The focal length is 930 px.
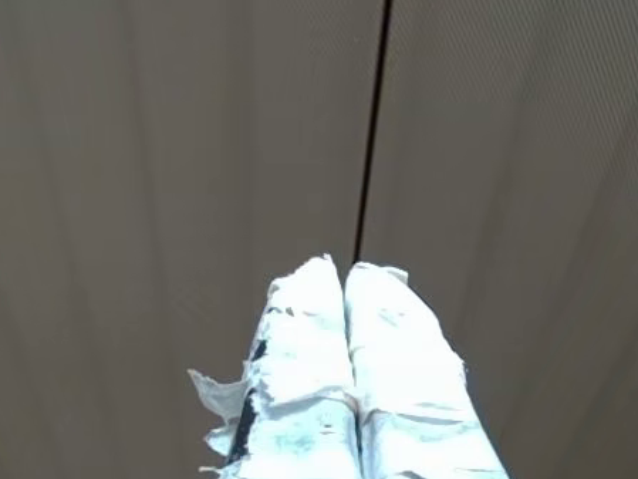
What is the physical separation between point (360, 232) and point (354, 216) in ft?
0.044

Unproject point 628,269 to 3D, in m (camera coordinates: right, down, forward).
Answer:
(0.150, 0.016, 0.463)

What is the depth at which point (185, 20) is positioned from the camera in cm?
36.8

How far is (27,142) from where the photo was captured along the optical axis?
421 mm

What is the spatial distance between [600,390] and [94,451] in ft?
1.114

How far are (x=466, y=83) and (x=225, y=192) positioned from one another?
0.122 m

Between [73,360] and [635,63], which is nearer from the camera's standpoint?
[635,63]

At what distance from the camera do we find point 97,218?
1.495 ft

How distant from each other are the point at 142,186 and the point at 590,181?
202mm

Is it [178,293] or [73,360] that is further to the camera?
[73,360]

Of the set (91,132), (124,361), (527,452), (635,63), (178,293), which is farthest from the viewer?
(527,452)

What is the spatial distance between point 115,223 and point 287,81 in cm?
12.4

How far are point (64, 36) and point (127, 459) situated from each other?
14.10 inches

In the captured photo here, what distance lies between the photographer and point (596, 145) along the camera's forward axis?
40.5 centimetres

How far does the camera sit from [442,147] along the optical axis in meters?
0.410

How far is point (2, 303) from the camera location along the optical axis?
510 mm

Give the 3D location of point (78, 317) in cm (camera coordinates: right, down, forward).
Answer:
(-13.6, 4.4, 51.8)

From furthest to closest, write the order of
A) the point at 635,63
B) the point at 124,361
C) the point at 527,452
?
the point at 527,452 → the point at 124,361 → the point at 635,63

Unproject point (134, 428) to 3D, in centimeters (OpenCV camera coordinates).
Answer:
(-12.4, 12.7, 60.7)

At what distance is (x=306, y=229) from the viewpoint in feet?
1.487

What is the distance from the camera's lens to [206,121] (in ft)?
1.331

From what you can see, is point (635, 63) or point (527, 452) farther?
point (527, 452)

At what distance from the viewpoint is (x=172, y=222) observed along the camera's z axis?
17.89 inches
